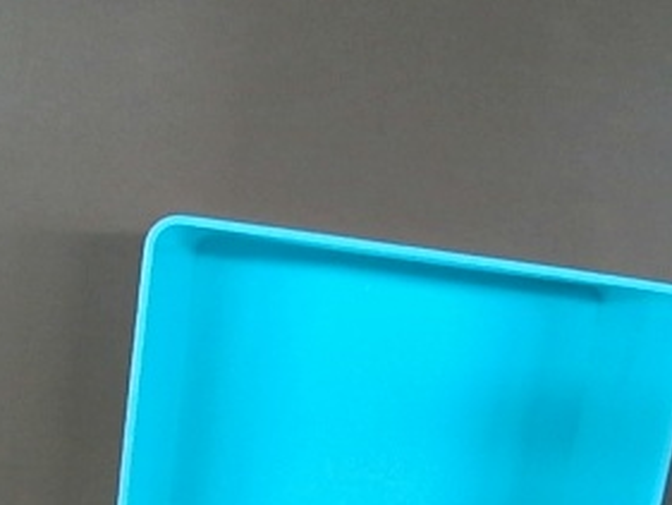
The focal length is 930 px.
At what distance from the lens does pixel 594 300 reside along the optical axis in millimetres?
489

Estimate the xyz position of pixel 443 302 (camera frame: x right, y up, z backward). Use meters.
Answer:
(0.056, -0.027, -0.488)

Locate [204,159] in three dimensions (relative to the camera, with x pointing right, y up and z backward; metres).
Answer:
(-0.068, 0.047, -0.485)

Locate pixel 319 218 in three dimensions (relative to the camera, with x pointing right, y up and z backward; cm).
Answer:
(-0.9, 1.6, -48.7)

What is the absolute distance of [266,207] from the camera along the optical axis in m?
0.486

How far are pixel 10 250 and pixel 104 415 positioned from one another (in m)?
0.100

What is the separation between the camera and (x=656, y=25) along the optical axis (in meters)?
0.488

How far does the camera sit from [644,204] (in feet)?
1.611

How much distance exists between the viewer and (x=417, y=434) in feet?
1.603

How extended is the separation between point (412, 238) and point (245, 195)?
9.0 cm

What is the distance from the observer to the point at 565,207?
0.490 metres

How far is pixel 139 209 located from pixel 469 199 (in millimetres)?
171

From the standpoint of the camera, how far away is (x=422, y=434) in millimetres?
489

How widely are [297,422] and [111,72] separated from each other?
8.05 inches

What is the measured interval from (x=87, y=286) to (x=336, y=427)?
151 mm

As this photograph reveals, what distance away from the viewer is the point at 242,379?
48.5 centimetres

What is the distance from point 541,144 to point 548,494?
184 millimetres

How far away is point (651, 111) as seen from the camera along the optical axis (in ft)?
1.605
